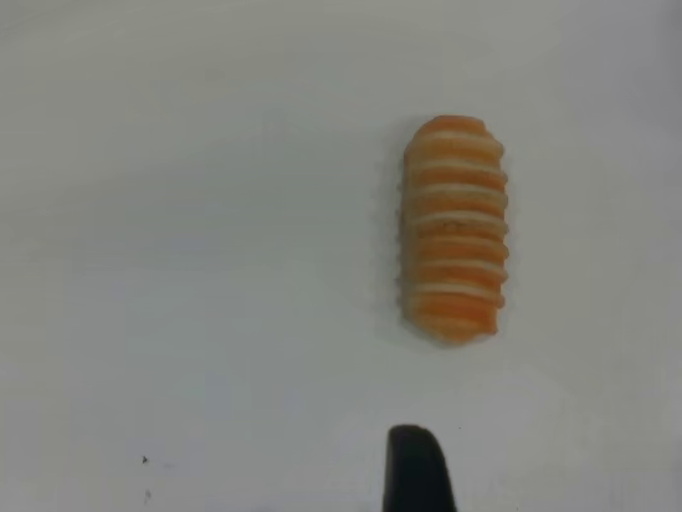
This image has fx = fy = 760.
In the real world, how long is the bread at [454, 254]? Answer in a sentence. It comes to about 14.9 cm.
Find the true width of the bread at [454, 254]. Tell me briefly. 6.5 cm, roughly.
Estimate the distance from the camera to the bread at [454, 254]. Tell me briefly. About 45.6 cm.
